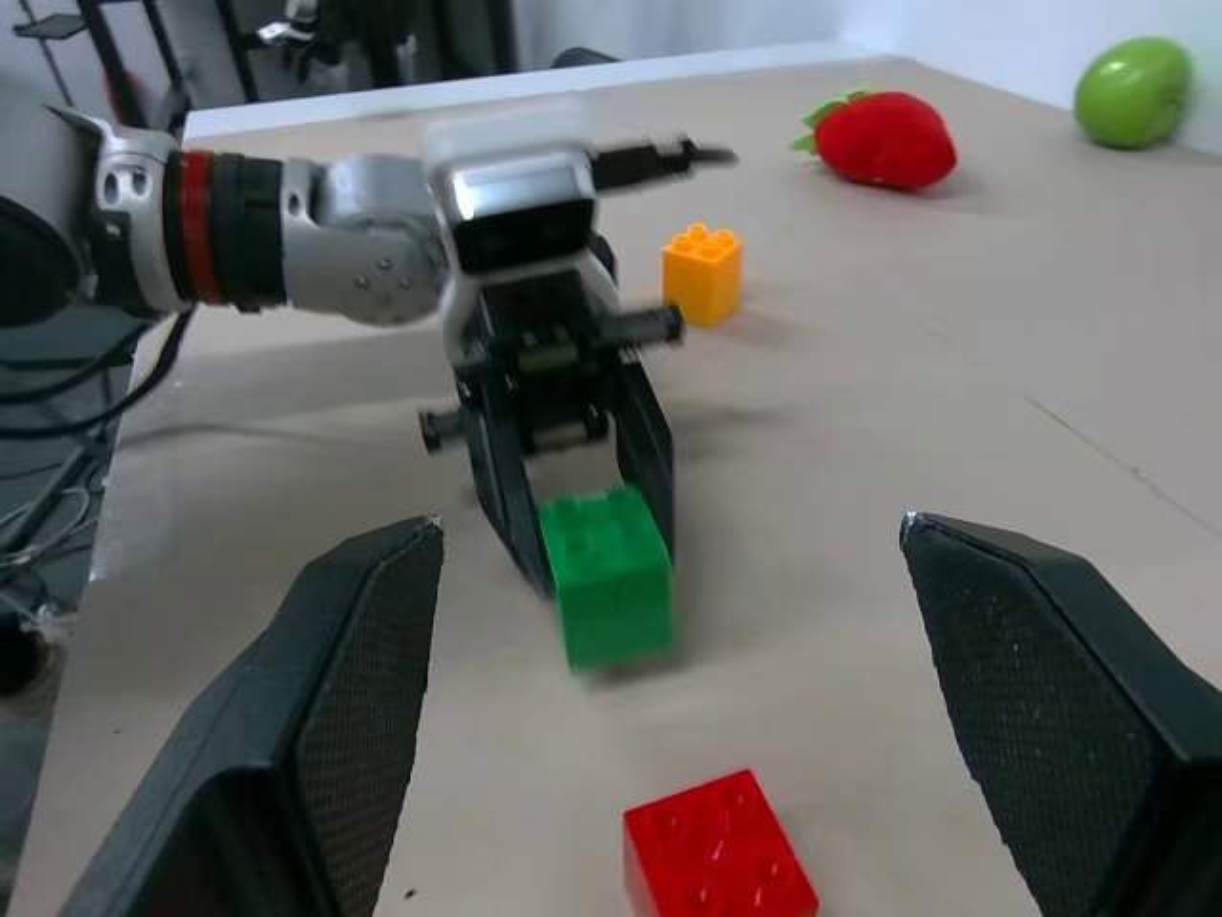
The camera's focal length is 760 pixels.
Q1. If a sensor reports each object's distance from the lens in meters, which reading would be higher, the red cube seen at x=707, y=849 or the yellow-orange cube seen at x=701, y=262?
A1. the yellow-orange cube

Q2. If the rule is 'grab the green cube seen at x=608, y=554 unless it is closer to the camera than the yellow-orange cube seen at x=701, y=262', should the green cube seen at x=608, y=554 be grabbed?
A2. no

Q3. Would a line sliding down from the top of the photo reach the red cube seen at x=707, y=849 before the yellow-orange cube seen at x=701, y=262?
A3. no

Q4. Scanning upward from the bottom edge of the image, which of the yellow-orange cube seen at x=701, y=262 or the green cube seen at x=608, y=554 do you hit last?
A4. the yellow-orange cube

